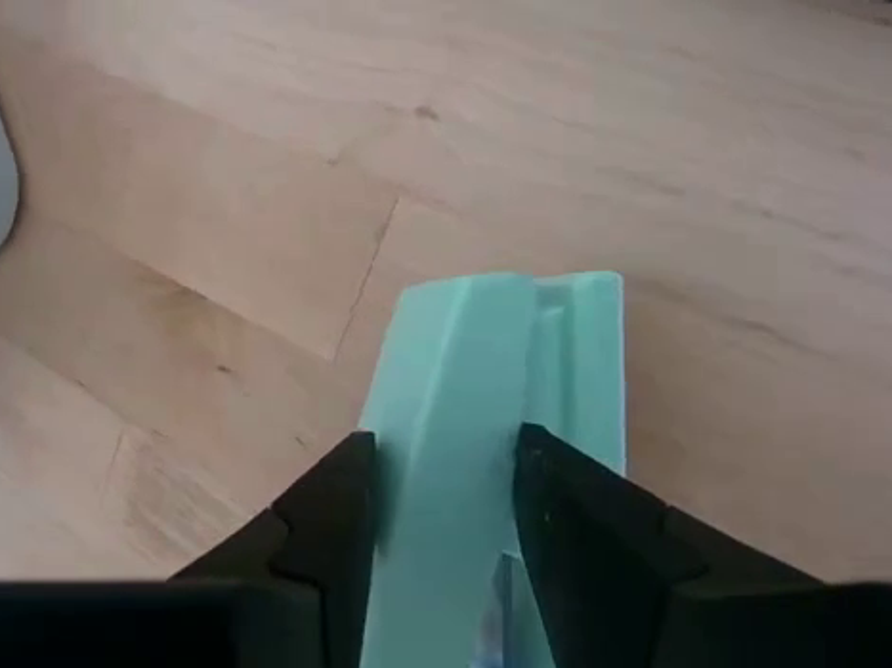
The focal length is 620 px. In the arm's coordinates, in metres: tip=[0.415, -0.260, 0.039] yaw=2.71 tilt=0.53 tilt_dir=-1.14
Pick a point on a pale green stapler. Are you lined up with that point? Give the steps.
Pale green stapler: at (505, 413)
Going straight down, the gripper lands at: (443, 451)
Offset right in the image ≈ 0.010 m
Offset up in the image ≈ 0.007 m
Image right, in the arm's axes = (cos(yaw), sin(yaw)) = (cos(2.71), sin(2.71)) = (-0.908, 0.418)
Image up, in the arm's axes = (-sin(yaw), cos(yaw)) = (-0.418, -0.908)
Move = offset right × image right + offset up × image up = 0.010 × (-0.908, 0.418) + 0.007 × (-0.418, -0.908) = (-0.012, -0.002) m
New position = tip + move = (0.415, -0.260) + (-0.012, -0.002) = (0.403, -0.262) m
Distance to move = √((-0.012)² + (-0.002)²) = 0.012 m
Lined up (within 0.02 m)? 0.012 < 0.02, so yes
